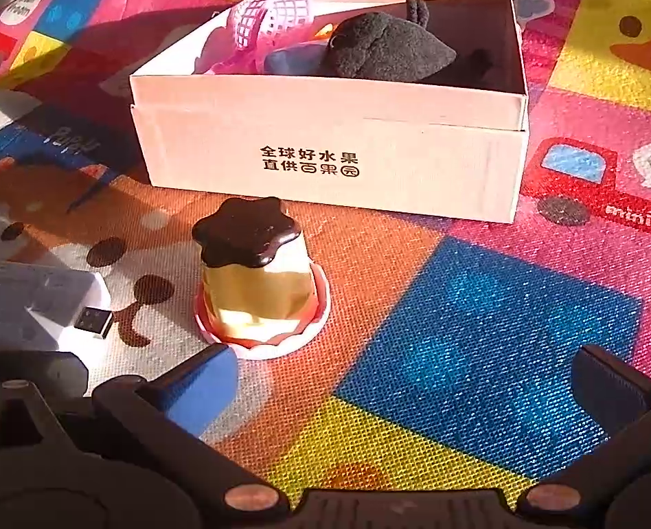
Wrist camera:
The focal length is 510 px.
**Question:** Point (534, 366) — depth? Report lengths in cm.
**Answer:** 17.7 centimeters

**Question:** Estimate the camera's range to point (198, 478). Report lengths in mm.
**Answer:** 65 millimeters

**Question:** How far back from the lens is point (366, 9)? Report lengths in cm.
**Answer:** 36.0 centimeters

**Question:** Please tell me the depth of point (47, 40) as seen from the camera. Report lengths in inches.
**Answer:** 20.0 inches

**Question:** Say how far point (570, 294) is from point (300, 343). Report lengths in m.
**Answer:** 0.115 meters

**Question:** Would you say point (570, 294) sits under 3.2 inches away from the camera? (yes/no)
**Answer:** no

